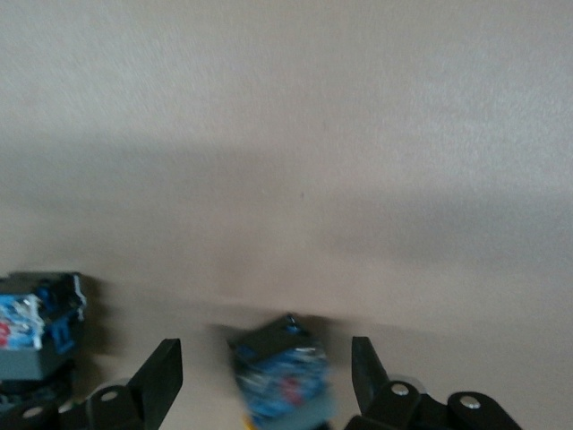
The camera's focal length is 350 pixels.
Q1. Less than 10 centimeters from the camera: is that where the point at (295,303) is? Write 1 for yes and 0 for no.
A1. 0

